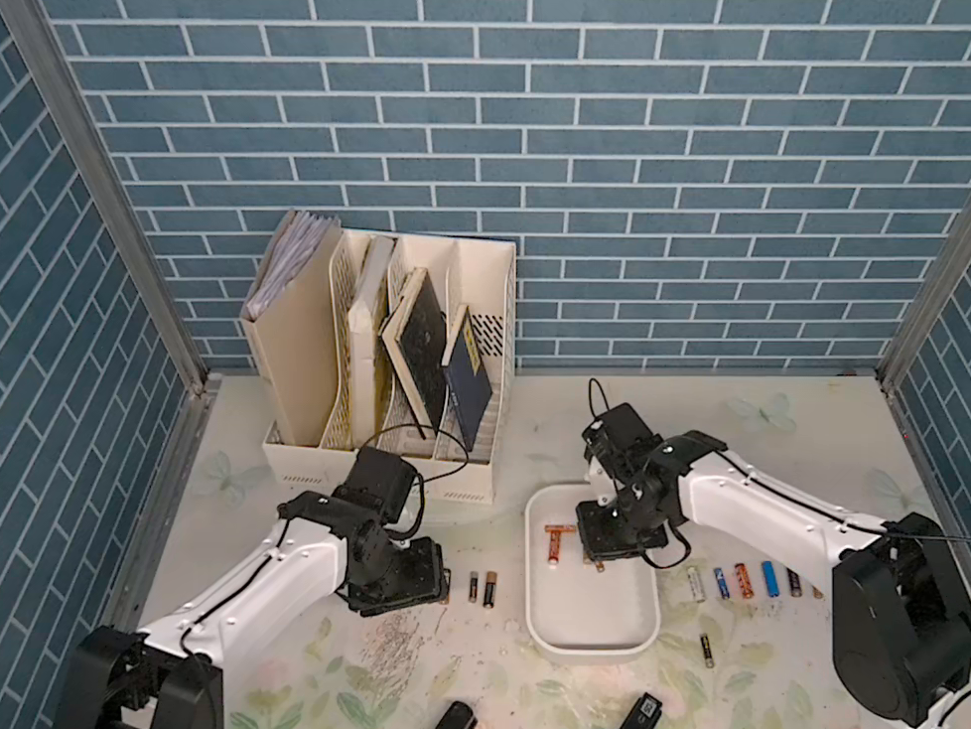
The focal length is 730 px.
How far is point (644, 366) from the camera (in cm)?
127.4
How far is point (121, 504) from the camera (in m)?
1.058
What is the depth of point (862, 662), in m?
0.527
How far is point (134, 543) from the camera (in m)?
1.081
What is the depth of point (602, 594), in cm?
97.1
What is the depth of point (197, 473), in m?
1.110
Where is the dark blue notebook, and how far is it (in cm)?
(470, 394), 104.4 cm
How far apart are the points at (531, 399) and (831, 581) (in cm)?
72.4
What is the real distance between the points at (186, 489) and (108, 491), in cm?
10.1
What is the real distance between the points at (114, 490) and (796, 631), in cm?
95.2
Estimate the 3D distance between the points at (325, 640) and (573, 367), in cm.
61.6
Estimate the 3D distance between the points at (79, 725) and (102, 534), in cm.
63.3
